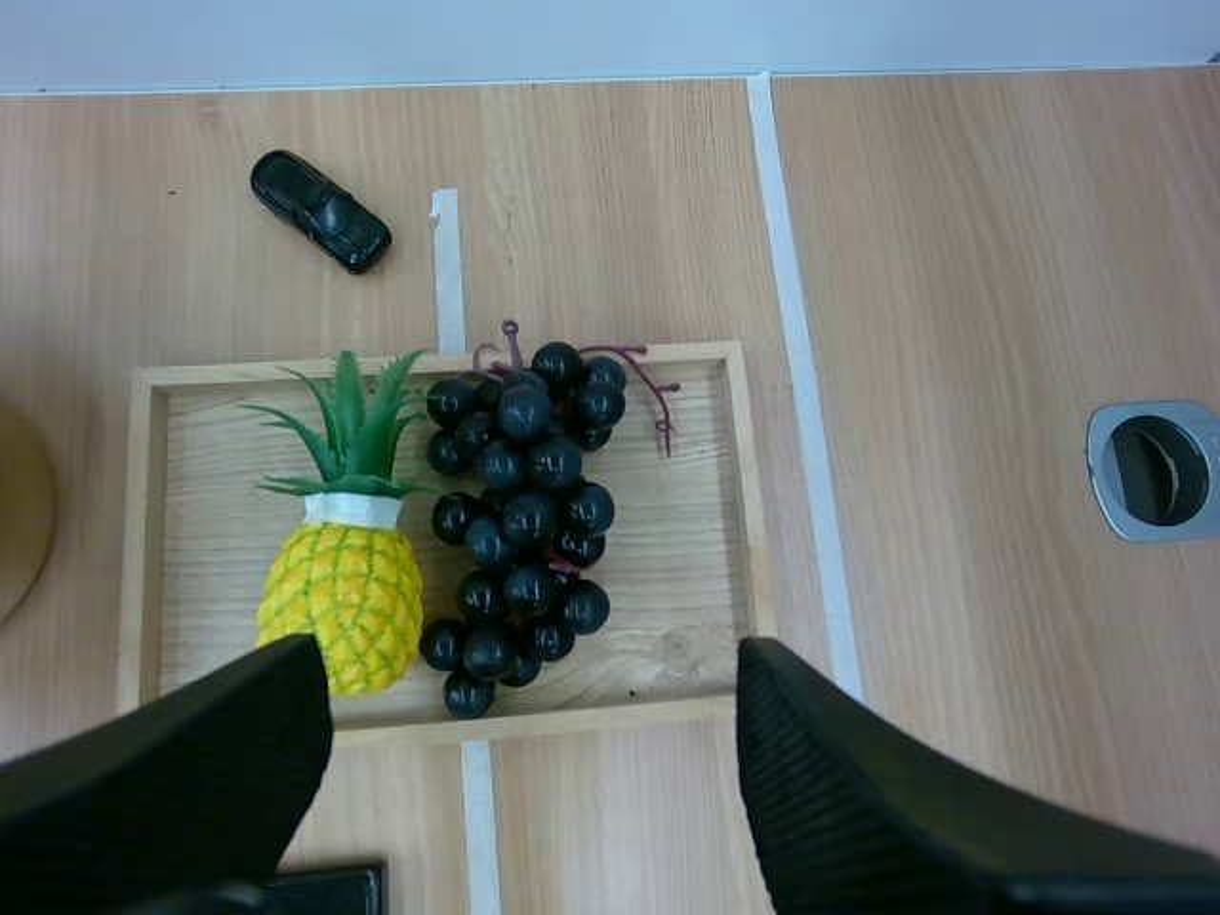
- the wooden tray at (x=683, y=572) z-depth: 32 cm
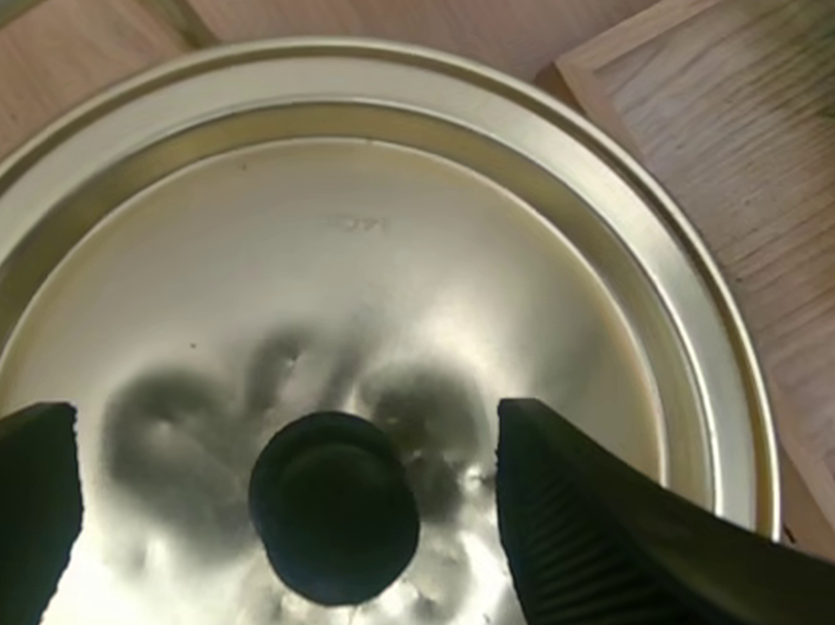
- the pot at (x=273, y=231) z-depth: 14 cm
